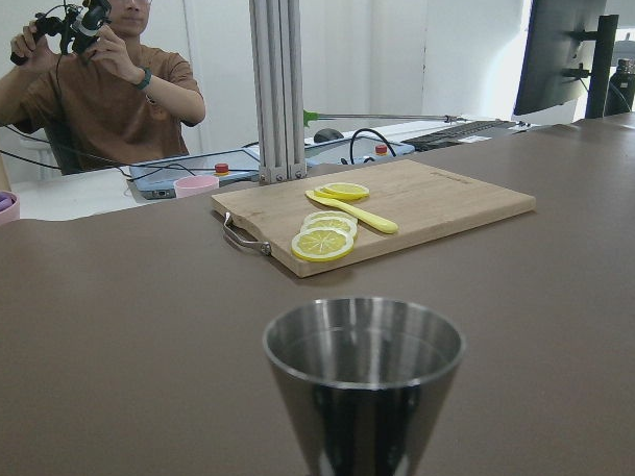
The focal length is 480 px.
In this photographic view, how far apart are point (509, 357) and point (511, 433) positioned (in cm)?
7.2

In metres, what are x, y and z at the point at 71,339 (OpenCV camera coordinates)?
(-0.184, 0.076, 0.363)

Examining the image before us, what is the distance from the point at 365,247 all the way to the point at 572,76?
3.450 ft

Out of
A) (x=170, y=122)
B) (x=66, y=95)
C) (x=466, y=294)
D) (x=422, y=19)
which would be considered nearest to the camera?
(x=466, y=294)

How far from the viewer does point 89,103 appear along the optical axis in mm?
1460

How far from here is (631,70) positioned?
4.321ft

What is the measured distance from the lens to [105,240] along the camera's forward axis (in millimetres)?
540

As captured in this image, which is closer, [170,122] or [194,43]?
[170,122]

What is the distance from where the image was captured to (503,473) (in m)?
0.24

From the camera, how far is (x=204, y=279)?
445mm

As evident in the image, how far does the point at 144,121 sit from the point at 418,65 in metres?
1.50

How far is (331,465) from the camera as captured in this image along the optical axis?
0.12 metres

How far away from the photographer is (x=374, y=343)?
0.466 ft

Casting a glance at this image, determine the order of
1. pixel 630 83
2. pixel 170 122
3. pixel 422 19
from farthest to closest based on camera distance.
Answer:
1. pixel 422 19
2. pixel 170 122
3. pixel 630 83

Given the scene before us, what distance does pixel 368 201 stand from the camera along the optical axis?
586 mm

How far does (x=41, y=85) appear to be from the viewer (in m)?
1.41

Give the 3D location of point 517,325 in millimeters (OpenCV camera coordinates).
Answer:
(151, 66, 365)

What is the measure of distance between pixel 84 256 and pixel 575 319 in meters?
0.46

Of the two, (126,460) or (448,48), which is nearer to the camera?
(126,460)

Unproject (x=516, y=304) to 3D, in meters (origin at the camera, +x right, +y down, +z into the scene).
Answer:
(0.161, 0.054, 0.391)

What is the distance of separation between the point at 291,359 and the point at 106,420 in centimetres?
20.5

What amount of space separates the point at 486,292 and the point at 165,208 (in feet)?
1.37
